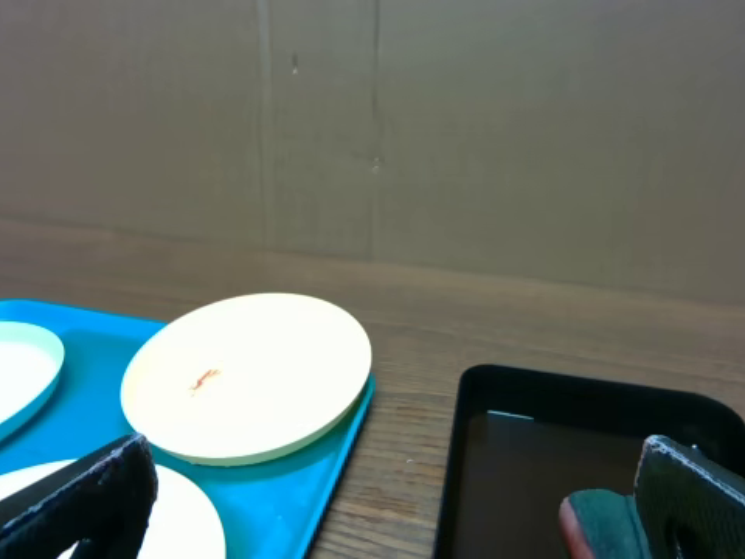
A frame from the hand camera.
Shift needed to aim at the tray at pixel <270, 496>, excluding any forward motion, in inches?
3.0 inches left; 7.2 inches down

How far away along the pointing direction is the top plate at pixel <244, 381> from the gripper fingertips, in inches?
10.2 inches

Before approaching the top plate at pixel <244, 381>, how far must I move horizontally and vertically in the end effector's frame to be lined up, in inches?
4.7 inches left; 6.8 inches down

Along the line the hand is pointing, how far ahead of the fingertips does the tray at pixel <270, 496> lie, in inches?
6.1 inches

